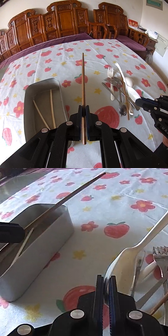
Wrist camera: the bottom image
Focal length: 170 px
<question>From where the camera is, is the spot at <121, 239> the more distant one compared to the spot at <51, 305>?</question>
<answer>Yep.</answer>
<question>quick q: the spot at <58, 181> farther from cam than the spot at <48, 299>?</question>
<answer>Yep.</answer>
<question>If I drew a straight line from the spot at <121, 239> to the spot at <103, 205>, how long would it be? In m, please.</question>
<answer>Around 0.142 meters.</answer>
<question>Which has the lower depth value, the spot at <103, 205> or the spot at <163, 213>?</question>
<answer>The spot at <163, 213>.</answer>
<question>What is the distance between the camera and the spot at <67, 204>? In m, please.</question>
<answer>Around 0.462 meters.</answer>
